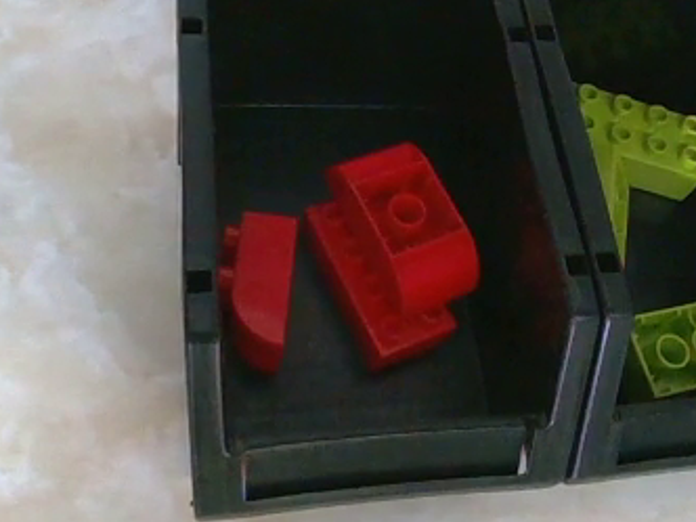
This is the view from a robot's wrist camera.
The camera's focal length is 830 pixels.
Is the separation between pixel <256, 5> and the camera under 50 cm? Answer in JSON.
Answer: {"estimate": true}
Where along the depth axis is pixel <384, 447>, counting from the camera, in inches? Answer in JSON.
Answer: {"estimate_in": 9.8}
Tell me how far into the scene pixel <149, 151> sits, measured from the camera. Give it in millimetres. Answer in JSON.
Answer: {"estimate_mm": 331}
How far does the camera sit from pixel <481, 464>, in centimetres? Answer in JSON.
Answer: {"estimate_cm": 26.2}
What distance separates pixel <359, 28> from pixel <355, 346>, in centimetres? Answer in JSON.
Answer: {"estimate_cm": 11.9}
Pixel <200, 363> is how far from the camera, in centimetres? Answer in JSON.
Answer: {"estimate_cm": 22.2}
